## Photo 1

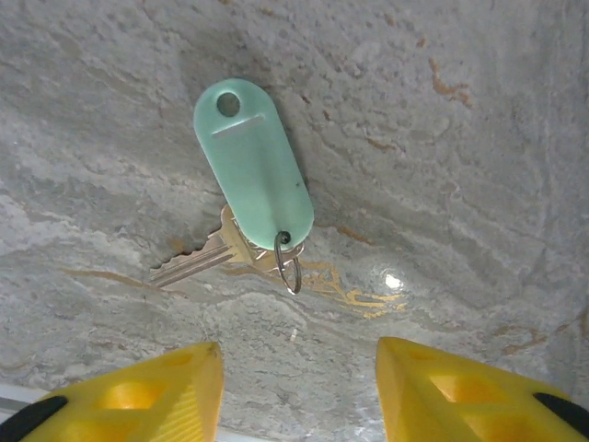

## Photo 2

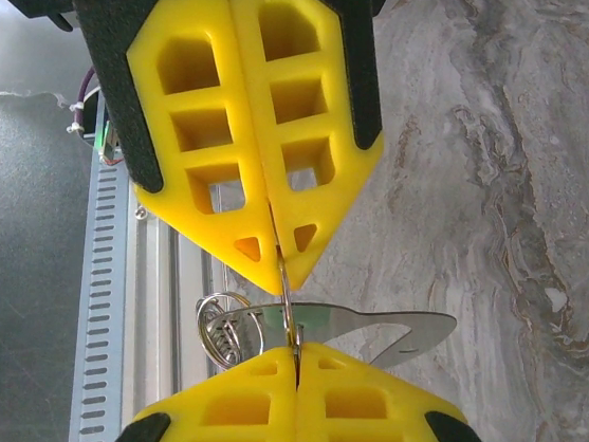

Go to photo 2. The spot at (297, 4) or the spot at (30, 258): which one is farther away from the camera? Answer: The spot at (30, 258).
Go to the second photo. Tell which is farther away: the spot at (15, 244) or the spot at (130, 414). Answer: The spot at (15, 244).
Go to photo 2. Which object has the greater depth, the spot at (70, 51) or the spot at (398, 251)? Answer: The spot at (70, 51).
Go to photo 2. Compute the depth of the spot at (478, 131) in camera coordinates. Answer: Around 17.6 in.
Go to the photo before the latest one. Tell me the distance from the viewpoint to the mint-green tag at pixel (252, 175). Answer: Around 3.9 in.
